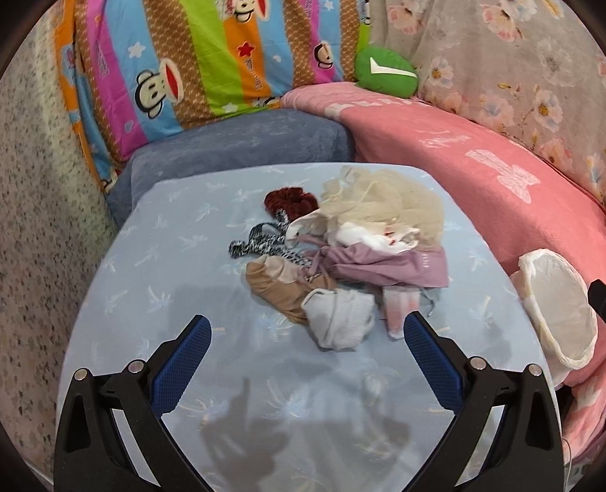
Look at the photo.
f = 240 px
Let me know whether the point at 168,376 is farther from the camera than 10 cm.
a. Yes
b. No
b
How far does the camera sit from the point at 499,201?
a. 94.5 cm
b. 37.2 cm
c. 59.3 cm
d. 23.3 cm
b
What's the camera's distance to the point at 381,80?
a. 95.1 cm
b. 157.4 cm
a
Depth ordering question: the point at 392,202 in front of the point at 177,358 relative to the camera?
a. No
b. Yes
a
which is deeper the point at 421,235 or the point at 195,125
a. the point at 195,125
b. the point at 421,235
a
